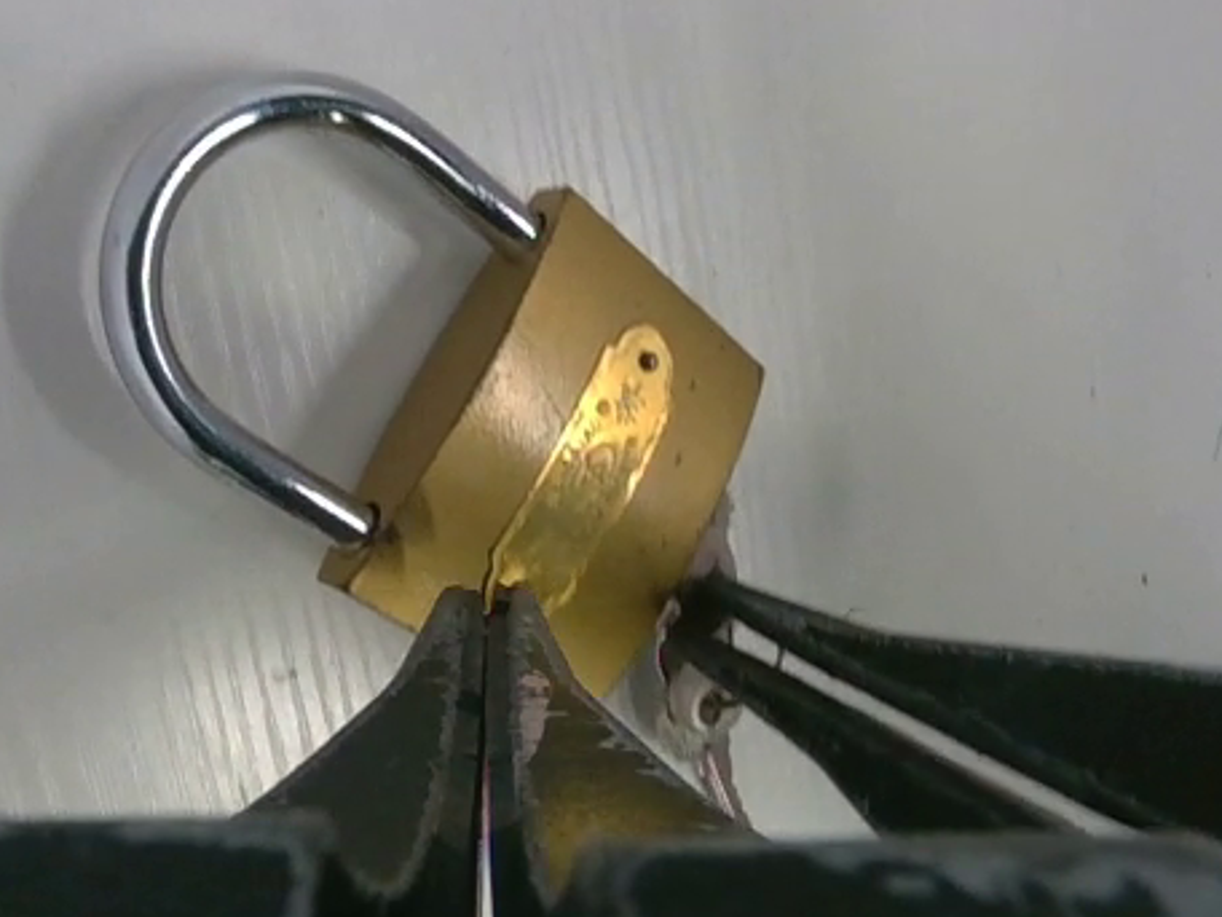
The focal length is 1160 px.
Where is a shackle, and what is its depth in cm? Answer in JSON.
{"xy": [253, 105], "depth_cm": 15.3}
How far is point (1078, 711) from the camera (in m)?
0.129
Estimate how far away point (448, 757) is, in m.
0.091
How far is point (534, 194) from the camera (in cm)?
18.0
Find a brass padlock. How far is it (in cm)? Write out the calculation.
Location: (545, 481)
Opposite edges: (110, 214), (708, 521)
Size in pixels = sqrt((708 - 110)^2 + (521 - 214)^2) = 672 px
Real size ≈ 9.7 cm
Depth = focal length * real size / size in pixels = 1160 * 9.7 / 672 = 16.7 cm
